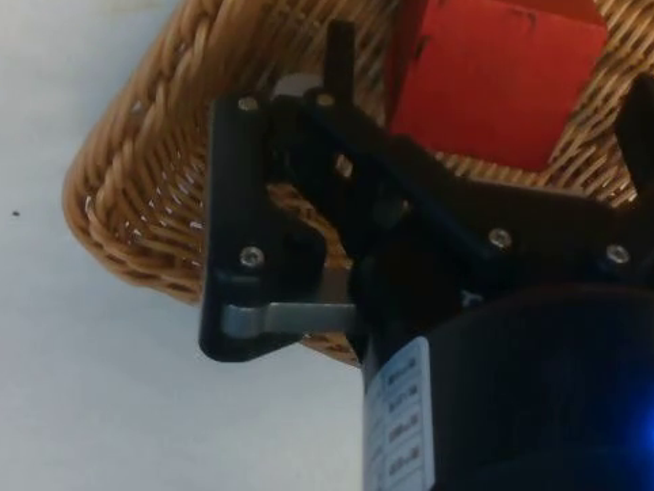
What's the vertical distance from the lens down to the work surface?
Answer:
About 26cm
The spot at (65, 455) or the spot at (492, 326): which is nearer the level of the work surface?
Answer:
The spot at (65, 455)
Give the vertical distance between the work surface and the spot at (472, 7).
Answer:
About 7cm
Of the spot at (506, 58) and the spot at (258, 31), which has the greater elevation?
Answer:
The spot at (506, 58)
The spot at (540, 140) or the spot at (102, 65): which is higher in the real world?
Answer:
The spot at (540, 140)
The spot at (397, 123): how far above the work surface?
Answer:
About 7cm
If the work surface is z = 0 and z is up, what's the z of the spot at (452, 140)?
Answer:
About 7cm
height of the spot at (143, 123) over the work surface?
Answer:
About 6cm
